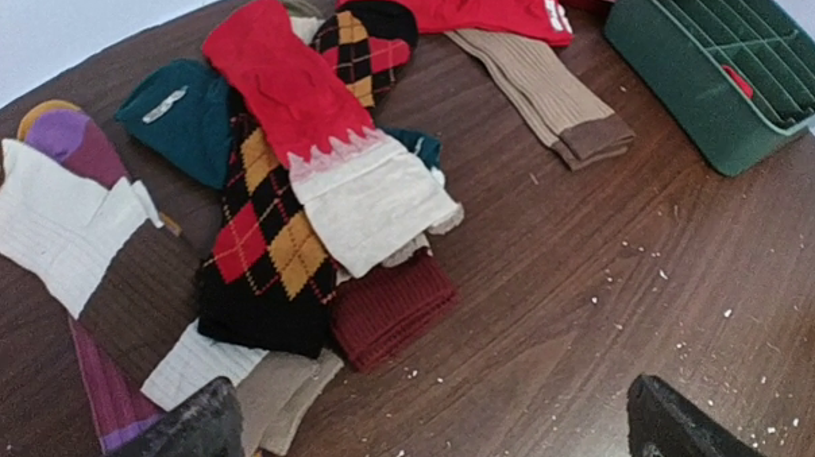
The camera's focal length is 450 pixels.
The planar move that aligns the end effector with the red sock at 455,0 is 1.7 centimeters to the right and 6.6 centimeters up.
To line the gripper up with the cloth at 351,170, it needs to move 5.1 centimeters to the left.
The gripper's remaining advance to be level with the red sock at 455,0 is 38.3 centimeters.
